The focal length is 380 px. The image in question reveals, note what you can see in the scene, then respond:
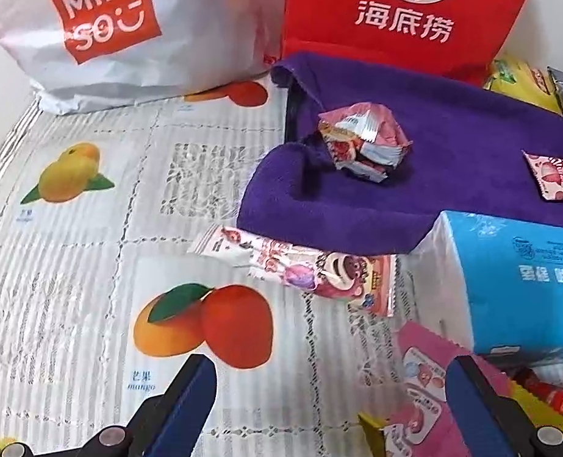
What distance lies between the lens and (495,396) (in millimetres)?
77

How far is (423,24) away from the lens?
30.7cm

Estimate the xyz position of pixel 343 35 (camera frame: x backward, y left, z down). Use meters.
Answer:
(-0.330, -0.054, -0.190)

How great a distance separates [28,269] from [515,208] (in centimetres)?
38.9

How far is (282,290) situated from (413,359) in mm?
95

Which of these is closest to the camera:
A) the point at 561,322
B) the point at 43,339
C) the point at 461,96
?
the point at 561,322

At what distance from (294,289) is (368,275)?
0.046 metres

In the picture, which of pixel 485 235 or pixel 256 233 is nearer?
pixel 485 235

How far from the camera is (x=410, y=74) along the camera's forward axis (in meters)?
0.345

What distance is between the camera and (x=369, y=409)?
182mm

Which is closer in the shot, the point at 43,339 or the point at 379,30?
the point at 43,339

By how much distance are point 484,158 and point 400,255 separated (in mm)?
161

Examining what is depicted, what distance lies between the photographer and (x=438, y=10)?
0.292 m

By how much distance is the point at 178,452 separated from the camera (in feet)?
0.260

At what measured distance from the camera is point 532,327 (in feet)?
0.508

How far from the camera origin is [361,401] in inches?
7.27

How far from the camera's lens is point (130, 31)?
266 millimetres

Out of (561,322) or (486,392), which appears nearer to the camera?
(486,392)

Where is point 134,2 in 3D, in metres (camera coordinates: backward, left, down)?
(-0.248, 0.124, -0.184)

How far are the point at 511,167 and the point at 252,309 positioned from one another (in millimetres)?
282

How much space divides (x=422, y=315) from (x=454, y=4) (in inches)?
11.43

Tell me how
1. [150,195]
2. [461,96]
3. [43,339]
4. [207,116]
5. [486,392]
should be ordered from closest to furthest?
[486,392], [43,339], [150,195], [207,116], [461,96]

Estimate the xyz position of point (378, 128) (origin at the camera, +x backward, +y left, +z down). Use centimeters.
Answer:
(-24.0, -6.3, -6.8)
